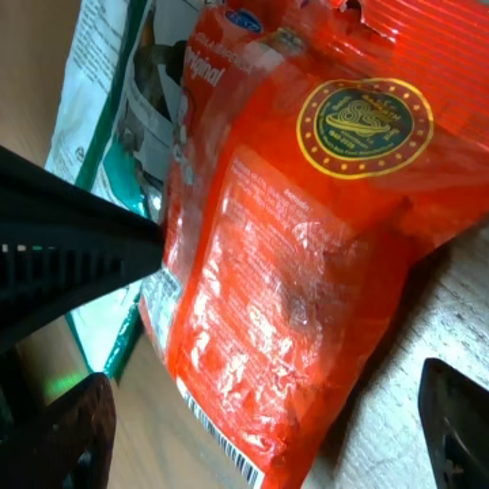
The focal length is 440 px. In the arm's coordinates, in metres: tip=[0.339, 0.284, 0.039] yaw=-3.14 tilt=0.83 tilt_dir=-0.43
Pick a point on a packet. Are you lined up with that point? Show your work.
Packet: pixel (382, 120)
Where the gripper would land if lowered straight down: (312, 377)
Gap right in the image ≈ 0.014 m
Gap up in the image ≈ 0.060 m
Image right, in the arm's axes = (cos(yaw), sin(yaw)) = (cos(-3.14), sin(-3.14)) = (-1.000, -0.002)
Image up, in the arm's axes = (-sin(yaw), cos(yaw)) = (0.002, -1.000)
Move = gap right × image right + gap up × image up = 0.014 × (-1.000, -0.002) + 0.060 × (0.002, -1.000) = (-0.014, -0.060) m
New position = tip + move = (0.339, 0.284) + (-0.014, -0.060) = (0.325, 0.224) m
Distance to move = √((-0.014)² + (-0.060)²) = 0.062 m
Lined up (within 0.02 m)? 0.062 ≥ 0.02, so no
